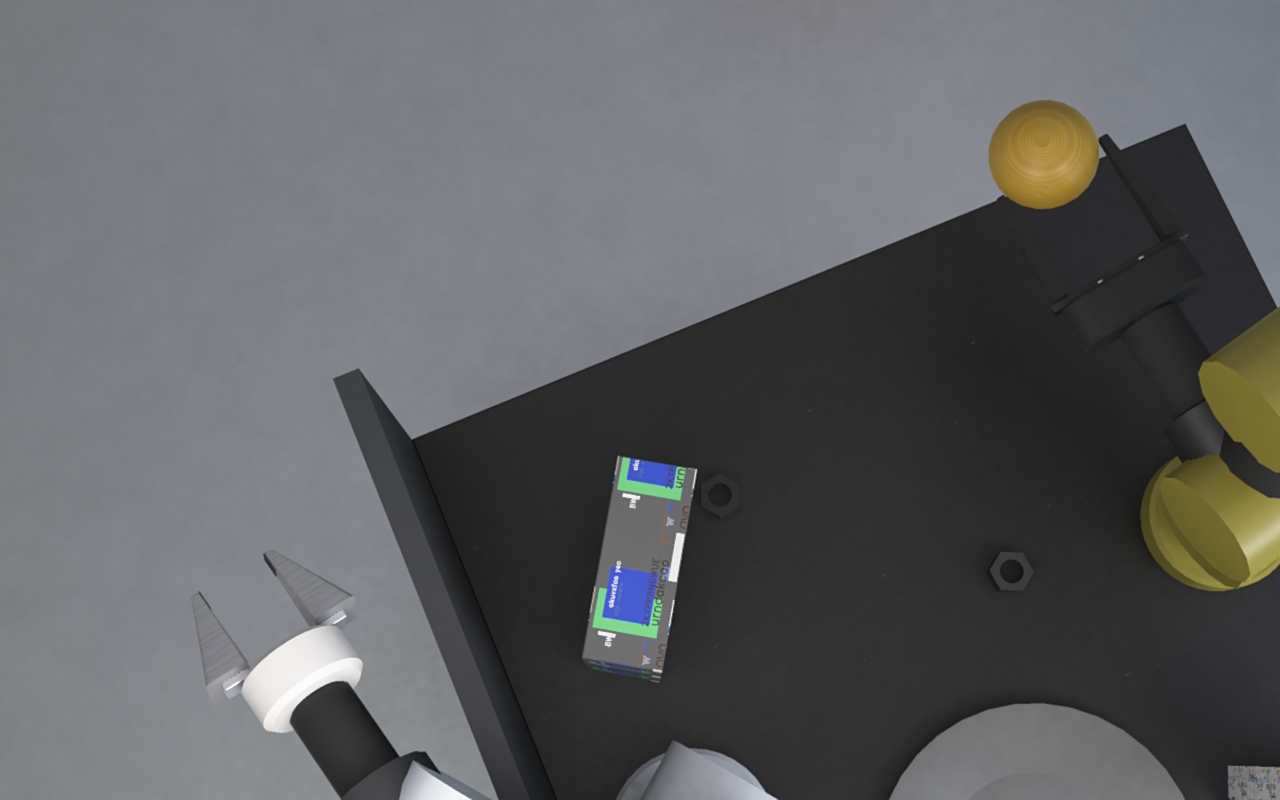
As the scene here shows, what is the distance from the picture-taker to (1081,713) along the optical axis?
1.482 meters

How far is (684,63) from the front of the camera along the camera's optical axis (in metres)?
2.539

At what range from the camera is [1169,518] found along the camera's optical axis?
4.790 feet

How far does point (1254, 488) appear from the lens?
1.248 m

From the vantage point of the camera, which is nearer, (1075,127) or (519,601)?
(1075,127)

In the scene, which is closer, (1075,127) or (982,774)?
(1075,127)

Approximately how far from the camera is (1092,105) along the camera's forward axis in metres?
2.527

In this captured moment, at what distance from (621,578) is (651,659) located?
6.2 centimetres

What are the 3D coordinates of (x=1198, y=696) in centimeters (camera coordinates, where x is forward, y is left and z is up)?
(150.4, -46.8, -24.8)

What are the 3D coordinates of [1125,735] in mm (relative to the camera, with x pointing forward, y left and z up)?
(1479, -400, -276)

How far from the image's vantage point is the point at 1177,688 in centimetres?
150.5

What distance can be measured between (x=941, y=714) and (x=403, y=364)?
115.9 cm

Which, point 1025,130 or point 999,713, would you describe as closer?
point 1025,130

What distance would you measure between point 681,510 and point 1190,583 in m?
0.478

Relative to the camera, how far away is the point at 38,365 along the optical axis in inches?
96.73

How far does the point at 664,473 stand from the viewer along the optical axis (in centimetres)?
131.9

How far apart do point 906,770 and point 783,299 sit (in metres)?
0.414
